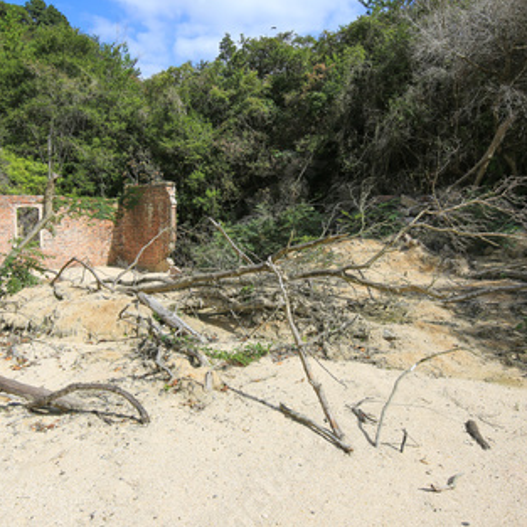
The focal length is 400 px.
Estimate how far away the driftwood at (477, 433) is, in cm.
263.6
